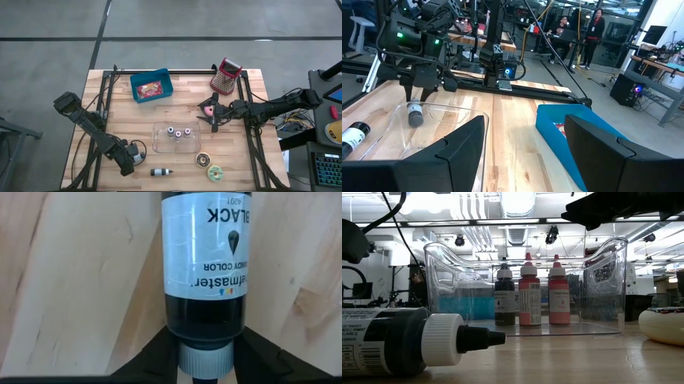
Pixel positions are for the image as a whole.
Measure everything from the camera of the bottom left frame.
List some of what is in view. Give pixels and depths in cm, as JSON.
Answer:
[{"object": "black food-colour bottle", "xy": [209, 257], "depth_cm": 7.4}]

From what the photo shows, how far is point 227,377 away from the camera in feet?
0.408

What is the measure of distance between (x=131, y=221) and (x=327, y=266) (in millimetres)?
115

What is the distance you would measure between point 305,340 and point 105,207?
0.451ft

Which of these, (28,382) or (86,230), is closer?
(28,382)

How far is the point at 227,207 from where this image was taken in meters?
0.071

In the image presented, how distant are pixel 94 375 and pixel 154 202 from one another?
88 mm

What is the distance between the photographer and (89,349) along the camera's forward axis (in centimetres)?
10.5

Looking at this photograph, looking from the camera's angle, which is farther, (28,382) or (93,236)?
(93,236)

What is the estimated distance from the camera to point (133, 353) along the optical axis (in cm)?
11.0

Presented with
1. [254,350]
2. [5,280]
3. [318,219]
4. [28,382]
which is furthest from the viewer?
[318,219]

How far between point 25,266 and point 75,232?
0.97 inches

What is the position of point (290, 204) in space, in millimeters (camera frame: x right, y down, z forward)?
(63, -44, 111)

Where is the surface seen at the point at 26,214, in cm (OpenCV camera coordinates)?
(-5.7, -2.9, 9.0)

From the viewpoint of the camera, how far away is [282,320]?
12.4cm

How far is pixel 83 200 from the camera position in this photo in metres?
0.093

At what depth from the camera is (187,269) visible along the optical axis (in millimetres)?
77

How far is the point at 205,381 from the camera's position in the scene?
3.56 inches
